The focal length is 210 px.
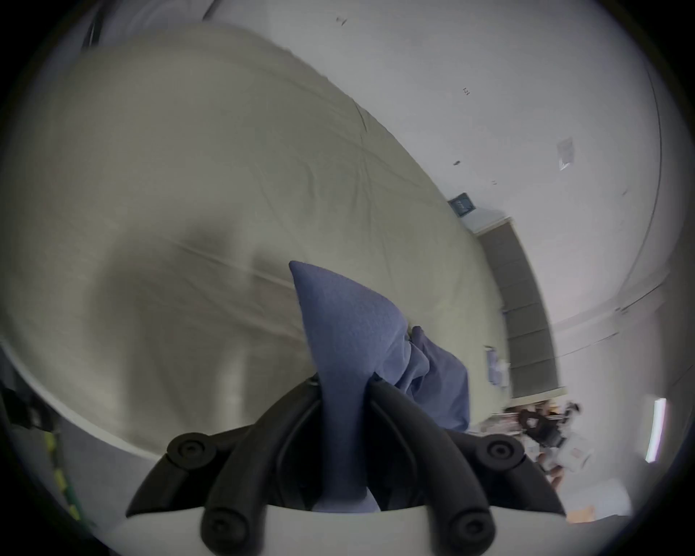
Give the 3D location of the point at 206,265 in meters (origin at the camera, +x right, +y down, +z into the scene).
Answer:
(-0.144, -0.013, 0.177)

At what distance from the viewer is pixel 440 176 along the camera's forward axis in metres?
1.075

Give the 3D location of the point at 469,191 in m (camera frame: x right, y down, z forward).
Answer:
(0.794, -0.568, 1.113)

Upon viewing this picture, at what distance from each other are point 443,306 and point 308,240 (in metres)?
0.331

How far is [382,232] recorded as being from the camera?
36.9 centimetres

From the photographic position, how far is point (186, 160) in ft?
0.610

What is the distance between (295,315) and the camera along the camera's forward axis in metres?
0.217

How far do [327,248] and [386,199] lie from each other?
0.759 ft

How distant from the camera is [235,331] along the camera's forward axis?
0.175 meters

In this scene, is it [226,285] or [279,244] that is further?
[279,244]

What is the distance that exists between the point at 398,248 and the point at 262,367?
306 mm

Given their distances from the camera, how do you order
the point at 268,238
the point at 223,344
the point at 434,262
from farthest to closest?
the point at 434,262 > the point at 268,238 > the point at 223,344

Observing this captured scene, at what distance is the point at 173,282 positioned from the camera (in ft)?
0.497

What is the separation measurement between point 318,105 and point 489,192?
1192mm

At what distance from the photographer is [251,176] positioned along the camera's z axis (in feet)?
0.790

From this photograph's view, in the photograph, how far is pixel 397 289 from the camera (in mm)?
335

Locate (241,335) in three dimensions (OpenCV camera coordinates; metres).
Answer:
(-0.102, 0.055, 0.177)

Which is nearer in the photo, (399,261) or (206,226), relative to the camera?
(206,226)

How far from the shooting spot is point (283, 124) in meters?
0.323

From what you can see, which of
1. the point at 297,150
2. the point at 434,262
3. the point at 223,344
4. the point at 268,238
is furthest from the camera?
the point at 434,262

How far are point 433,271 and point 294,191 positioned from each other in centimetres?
33.8

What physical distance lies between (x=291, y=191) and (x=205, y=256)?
15.5cm

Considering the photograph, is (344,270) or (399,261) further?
(399,261)
